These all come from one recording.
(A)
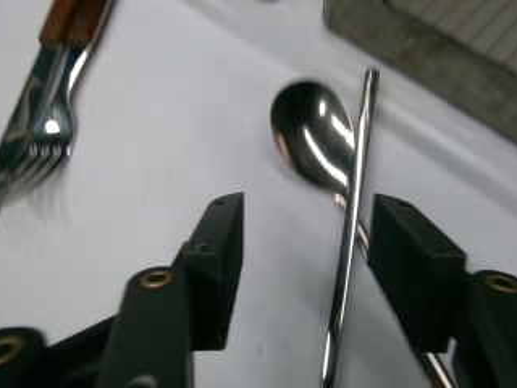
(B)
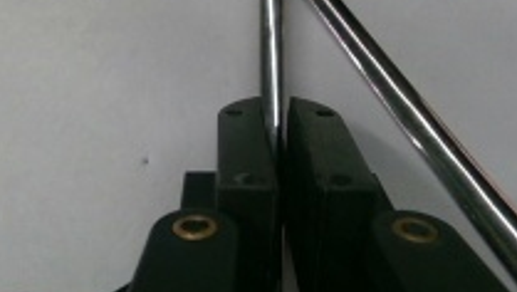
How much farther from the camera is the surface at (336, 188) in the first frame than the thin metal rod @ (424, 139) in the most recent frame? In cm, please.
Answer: 3.8 cm
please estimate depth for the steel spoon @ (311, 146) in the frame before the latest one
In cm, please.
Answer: 14.9 cm
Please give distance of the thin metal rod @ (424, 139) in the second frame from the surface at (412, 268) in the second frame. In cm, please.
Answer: 5.4 cm
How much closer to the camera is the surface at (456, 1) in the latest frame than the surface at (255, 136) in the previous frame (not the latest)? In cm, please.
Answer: 4.7 cm
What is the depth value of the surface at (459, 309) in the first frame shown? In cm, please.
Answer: 6.8 cm
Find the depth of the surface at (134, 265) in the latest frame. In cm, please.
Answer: 10.7 cm
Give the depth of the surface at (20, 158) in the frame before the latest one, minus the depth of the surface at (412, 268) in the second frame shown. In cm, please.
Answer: 11.2 cm
